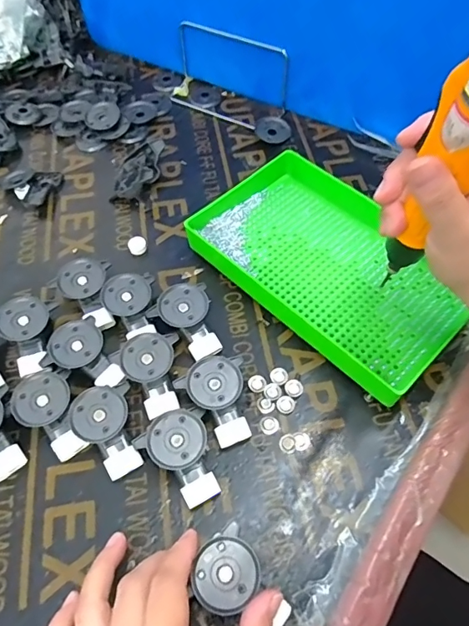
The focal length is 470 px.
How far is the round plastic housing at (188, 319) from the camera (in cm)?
41.2
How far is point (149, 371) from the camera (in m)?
0.370
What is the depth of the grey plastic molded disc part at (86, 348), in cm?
39.3
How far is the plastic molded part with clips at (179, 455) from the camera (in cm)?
34.9
